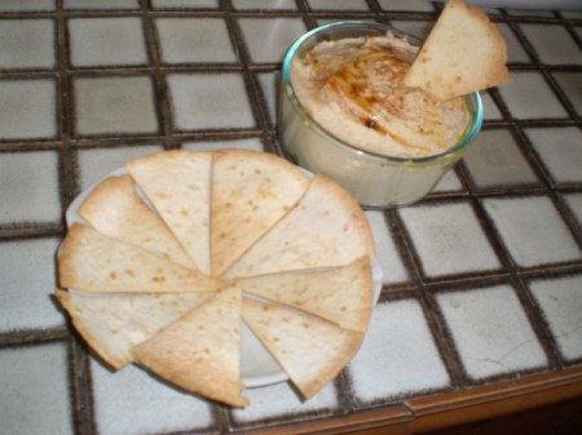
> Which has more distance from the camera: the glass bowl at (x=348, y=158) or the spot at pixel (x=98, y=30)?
The spot at pixel (x=98, y=30).
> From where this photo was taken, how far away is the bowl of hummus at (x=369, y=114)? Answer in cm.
Approx. 61.2 cm.
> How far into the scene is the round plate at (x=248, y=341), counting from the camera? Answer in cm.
Approx. 55.0 cm.
